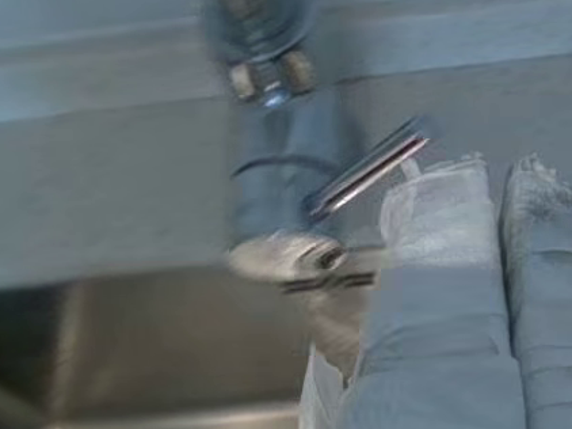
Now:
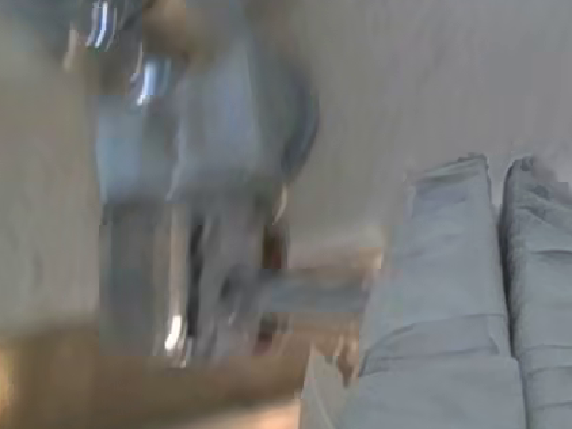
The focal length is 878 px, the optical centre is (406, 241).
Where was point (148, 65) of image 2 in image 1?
[279, 83]
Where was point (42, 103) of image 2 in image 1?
[182, 124]
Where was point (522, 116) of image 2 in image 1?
[497, 171]
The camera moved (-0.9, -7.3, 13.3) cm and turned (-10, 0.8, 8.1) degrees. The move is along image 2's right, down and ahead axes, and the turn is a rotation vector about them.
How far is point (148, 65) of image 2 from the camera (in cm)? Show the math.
Same point in image 1: (279, 83)
Lens distortion: small
With the camera's turn undone = (279, 83) rotated by (10, -0.8, -8.1) degrees = (227, -60)
Shift in y = -60 - 65 = -125 px
Pixels from centre = -60 - 241 = -301 px
Depth = (focal length · move down - pixels from centre · move ahead) / shift = (878 · (-7.3) - (-301) · 13.3) / (-125) = (-6409.4 - (-4003.3)) / (-125) = -2406.1 / (-125) = 19.2 cm
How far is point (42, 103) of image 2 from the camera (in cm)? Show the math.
Same point in image 1: (182, 124)
Lens distortion: small
With the camera's turn undone = (182, 124) rotated by (10, -0.8, -8.1) degrees = (135, -2)
Shift in y = -2 - 103 = -105 px
Pixels from centre = -2 - 241 = -243 px
Depth = (focal length · move down - pixels from centre · move ahead) / shift = (878 · (-7.3) - (-243) · 13.3) / (-105) = (-6409.4 - (-3231.9)) / (-105) = -3177.5 / (-105) = 30.3 cm
